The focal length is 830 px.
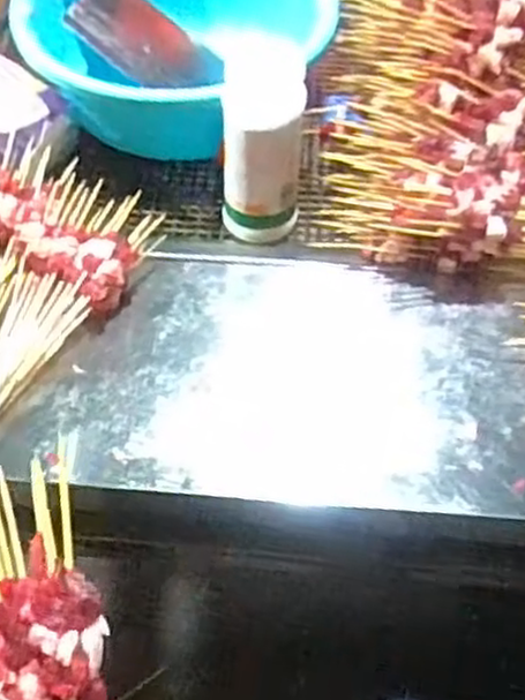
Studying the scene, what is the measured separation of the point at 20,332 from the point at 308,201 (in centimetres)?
29.0

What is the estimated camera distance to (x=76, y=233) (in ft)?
2.19

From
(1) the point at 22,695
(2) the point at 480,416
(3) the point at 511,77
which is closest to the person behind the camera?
(1) the point at 22,695

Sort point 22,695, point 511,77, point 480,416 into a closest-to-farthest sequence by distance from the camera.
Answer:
point 22,695 < point 480,416 < point 511,77

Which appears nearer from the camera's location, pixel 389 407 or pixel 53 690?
pixel 53 690

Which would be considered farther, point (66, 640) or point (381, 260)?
point (381, 260)

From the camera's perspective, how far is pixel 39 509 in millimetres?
574

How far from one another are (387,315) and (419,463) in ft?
0.47

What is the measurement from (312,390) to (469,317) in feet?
0.48

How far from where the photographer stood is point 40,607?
11.73 inches

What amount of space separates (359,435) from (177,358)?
6.10 inches

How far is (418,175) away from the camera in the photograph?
26.68 inches

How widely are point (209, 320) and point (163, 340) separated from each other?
1.71 inches

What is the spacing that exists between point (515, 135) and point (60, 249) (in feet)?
1.21

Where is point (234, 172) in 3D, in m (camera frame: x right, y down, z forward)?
(-0.024, -0.147, 0.712)

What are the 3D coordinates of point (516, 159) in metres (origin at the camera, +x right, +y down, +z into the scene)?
(0.197, -0.147, 0.679)

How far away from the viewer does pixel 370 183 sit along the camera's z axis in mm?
736

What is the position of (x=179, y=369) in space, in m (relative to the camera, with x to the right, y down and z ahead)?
(-0.065, 0.016, 0.650)

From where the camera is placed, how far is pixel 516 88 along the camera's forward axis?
69.5 cm

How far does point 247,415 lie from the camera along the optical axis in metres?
0.62

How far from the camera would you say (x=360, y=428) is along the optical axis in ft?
2.05

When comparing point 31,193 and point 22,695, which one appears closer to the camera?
point 22,695

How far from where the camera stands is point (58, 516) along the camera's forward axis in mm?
578
